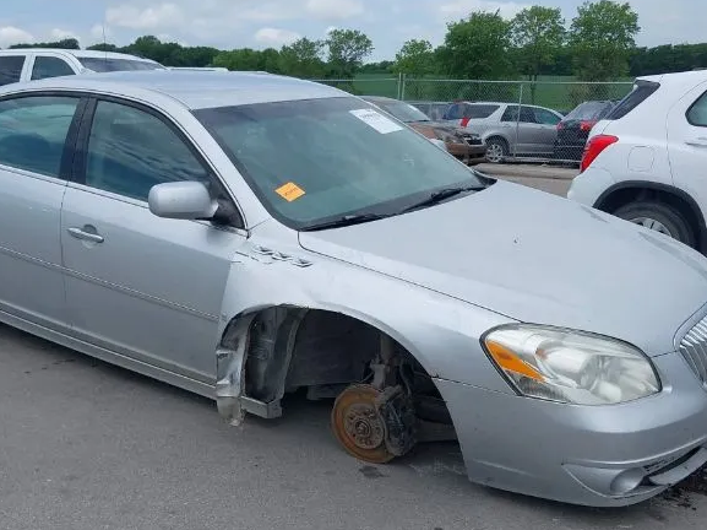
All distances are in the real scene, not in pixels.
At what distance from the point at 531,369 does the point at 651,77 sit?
5.06m

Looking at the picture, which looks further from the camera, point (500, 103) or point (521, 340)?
point (500, 103)

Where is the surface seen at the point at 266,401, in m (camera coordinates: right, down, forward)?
(-0.39, 0.62, 4.20)

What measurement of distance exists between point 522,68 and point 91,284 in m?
42.2

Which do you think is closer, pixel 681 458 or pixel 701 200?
pixel 681 458

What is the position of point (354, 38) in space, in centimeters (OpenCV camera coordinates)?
(6, -1231, 5154)

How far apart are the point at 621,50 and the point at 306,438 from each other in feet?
122

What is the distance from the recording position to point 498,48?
43.7m

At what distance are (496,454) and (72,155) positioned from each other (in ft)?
9.03

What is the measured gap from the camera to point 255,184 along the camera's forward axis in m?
4.23

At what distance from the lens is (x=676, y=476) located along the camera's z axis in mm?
3532

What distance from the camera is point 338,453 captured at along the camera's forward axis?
4.17 meters

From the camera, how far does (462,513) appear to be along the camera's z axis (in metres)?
3.61

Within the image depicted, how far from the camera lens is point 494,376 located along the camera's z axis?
3.43m

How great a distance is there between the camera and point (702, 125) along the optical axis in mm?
7173

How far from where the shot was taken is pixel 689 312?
3733 mm

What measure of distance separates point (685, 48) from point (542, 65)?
10731 mm

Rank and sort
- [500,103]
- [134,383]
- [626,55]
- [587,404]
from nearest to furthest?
[587,404]
[134,383]
[500,103]
[626,55]

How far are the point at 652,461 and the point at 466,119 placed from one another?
19.0 m

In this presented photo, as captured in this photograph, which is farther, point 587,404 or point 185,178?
point 185,178

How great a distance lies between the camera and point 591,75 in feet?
118

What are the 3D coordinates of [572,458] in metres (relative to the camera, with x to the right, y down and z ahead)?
(0.79, 0.70, 3.37)

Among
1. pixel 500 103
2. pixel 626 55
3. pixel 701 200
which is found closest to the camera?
pixel 701 200
